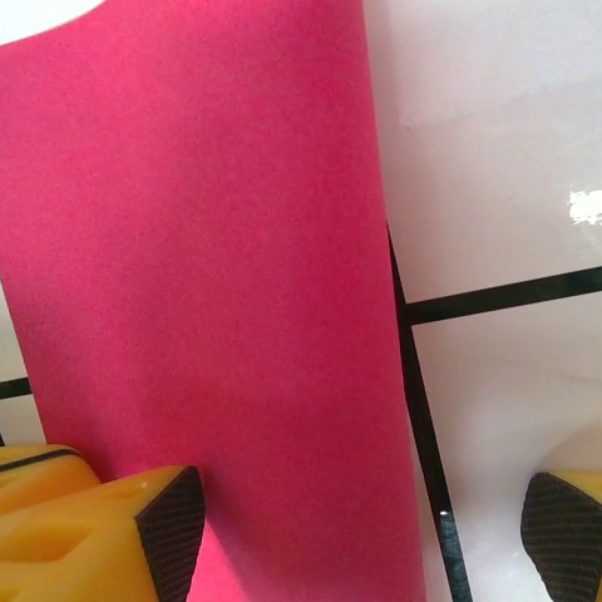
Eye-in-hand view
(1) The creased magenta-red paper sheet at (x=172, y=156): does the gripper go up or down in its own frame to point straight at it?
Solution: up
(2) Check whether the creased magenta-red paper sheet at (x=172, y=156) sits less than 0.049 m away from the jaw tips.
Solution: no
